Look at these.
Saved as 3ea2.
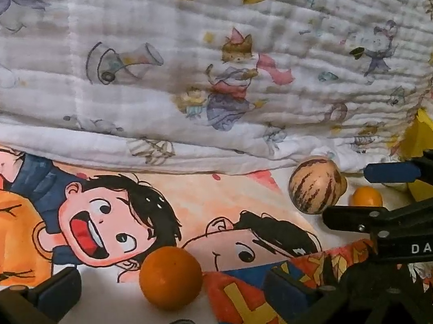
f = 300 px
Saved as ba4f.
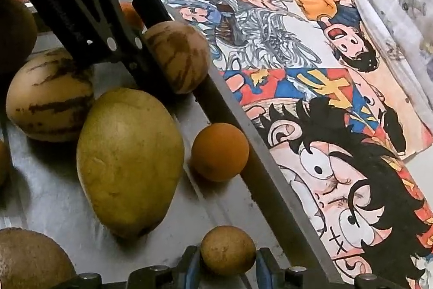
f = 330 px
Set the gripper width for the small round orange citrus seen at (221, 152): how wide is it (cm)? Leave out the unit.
3.3

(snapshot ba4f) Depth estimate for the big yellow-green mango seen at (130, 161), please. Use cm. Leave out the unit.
13.2

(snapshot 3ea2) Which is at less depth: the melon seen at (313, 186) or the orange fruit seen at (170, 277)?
orange fruit

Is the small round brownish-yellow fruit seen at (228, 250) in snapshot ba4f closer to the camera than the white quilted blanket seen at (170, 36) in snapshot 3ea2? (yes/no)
yes

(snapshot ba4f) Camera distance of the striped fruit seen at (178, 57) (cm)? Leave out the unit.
18.5

